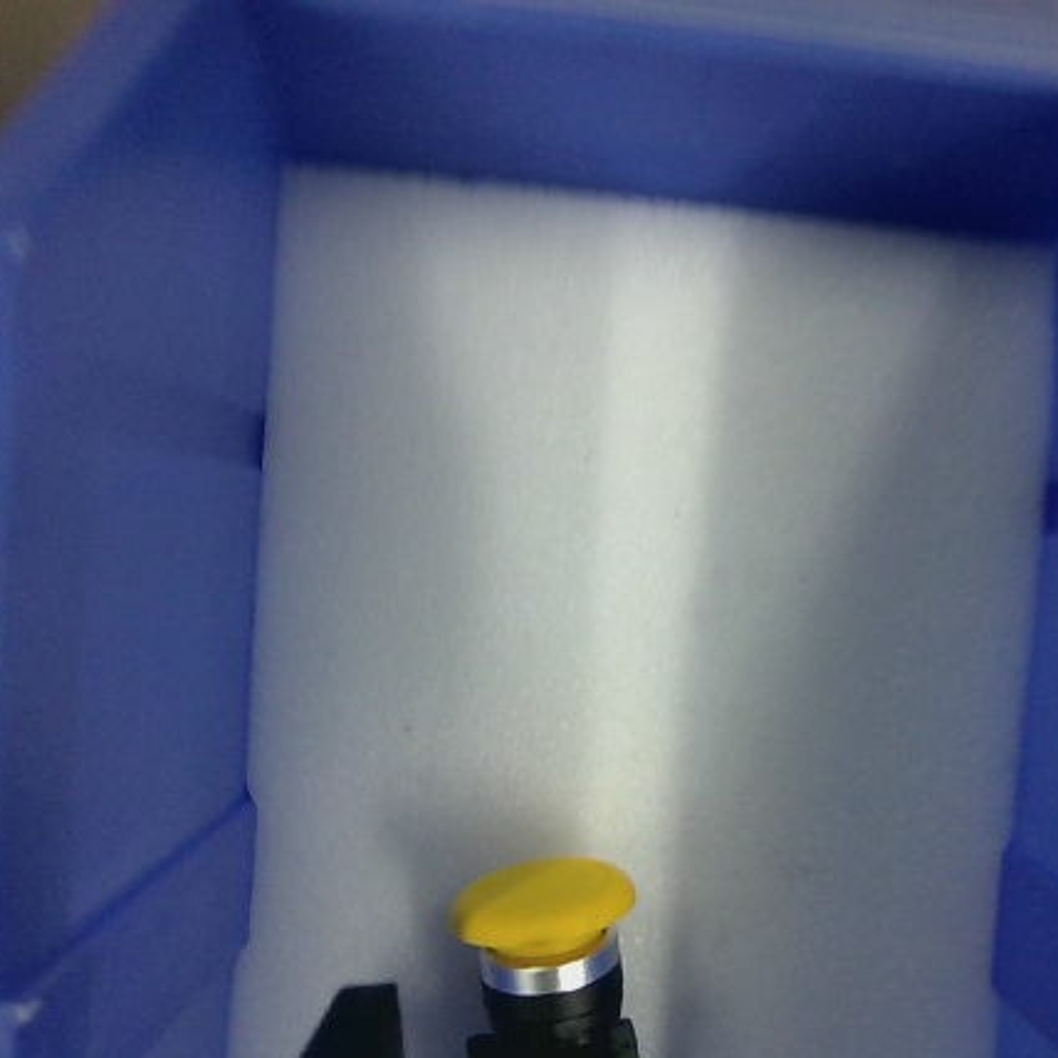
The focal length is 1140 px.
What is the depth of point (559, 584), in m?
0.271
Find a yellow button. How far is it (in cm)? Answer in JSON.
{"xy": [542, 913], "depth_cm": 24.7}
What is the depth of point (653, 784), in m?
0.276
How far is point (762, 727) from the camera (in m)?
0.276
